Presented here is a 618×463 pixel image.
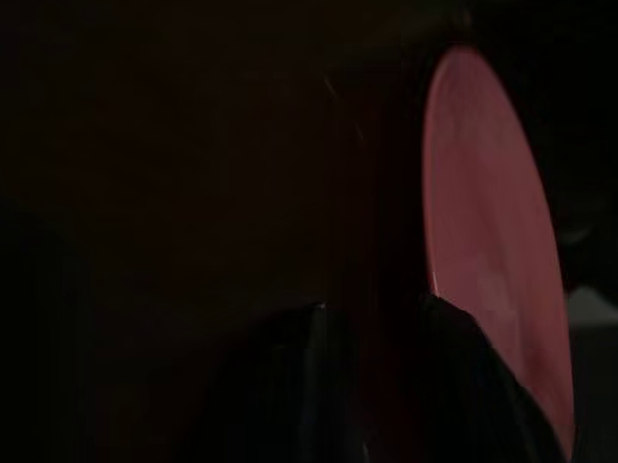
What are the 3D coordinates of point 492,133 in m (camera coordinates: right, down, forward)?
(0.091, -0.048, 0.236)

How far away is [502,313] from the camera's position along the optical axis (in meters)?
0.223

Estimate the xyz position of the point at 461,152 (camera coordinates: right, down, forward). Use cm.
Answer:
(6.9, -3.5, 21.5)

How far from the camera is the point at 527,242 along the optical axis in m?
0.249

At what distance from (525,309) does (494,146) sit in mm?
84

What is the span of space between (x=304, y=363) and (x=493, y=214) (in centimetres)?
18.4

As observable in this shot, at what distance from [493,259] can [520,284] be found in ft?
0.095

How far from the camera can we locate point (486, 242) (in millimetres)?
225

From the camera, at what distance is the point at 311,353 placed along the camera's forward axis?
0.079 meters

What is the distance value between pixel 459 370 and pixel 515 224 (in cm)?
19.1

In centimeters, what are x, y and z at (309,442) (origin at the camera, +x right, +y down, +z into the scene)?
(0.0, 3.0, 6.7)

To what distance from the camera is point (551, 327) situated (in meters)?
0.248

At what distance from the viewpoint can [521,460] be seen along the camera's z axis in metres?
0.063

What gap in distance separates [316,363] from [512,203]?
0.201 meters

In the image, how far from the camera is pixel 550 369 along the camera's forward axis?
237 mm

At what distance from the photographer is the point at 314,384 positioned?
75mm

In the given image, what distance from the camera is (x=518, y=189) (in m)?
0.249
